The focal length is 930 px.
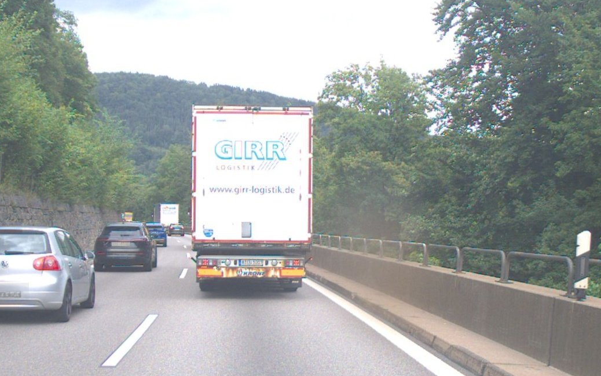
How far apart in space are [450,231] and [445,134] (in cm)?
410

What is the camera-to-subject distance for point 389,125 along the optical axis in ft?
181

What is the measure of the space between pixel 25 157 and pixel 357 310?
16.2 m

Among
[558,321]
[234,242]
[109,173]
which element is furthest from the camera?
[109,173]

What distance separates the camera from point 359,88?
59210 millimetres

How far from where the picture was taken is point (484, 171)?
34.6 m

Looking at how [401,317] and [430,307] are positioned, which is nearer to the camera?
[401,317]

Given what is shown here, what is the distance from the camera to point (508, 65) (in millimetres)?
35752

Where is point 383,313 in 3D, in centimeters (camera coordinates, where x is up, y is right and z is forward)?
(-214, 148, 1672)

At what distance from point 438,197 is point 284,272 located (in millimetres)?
20531

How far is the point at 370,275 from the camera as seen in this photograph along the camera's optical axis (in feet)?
73.5

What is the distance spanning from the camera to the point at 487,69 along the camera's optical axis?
1475 inches

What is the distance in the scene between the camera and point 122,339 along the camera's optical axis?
40.8 ft

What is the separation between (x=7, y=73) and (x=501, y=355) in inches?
645

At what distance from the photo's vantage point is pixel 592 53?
96.6 ft

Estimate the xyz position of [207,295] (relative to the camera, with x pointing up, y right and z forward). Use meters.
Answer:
(-2.31, -2.10, 21.01)

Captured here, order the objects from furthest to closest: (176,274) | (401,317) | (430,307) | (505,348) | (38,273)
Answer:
1. (176,274)
2. (430,307)
3. (401,317)
4. (38,273)
5. (505,348)

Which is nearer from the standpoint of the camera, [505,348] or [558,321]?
[558,321]

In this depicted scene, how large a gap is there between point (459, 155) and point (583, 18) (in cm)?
631

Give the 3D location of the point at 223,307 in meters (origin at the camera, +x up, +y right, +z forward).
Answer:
(-2.29, -1.55, 18.64)

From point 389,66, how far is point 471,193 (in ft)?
89.8

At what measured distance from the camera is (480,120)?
126 ft

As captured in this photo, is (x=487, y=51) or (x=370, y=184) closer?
(x=487, y=51)
